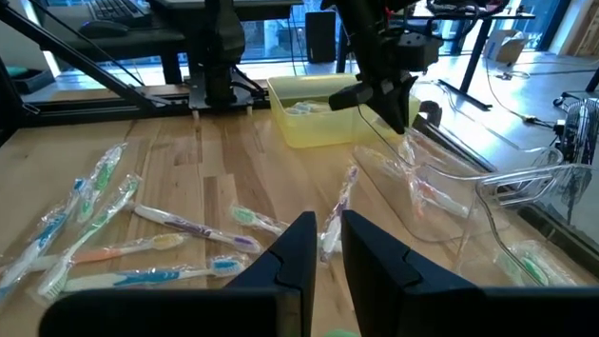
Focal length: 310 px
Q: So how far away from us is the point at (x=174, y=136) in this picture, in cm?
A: 54.8 centimetres
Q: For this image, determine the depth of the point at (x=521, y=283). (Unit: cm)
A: 31.2 centimetres
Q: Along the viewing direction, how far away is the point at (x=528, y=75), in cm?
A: 355.1 centimetres
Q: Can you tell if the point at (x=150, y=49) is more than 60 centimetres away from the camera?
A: Yes
